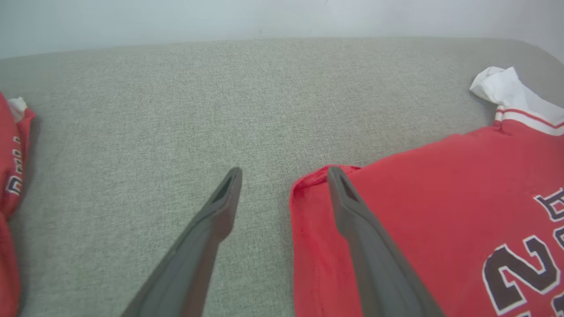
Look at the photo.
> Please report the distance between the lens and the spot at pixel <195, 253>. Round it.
Roughly 0.07 m.
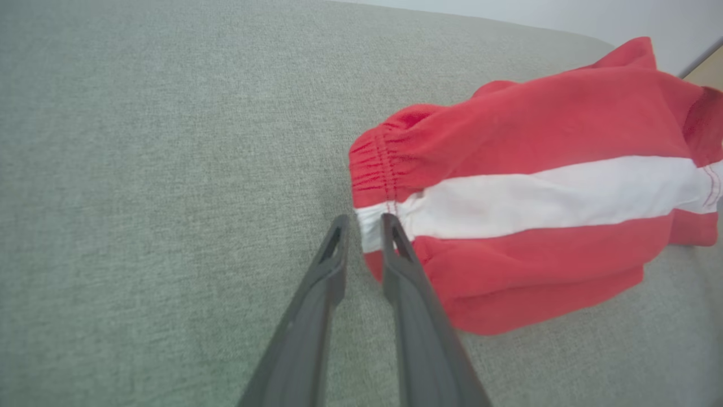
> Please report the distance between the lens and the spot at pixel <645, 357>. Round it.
Roughly 0.16 m.
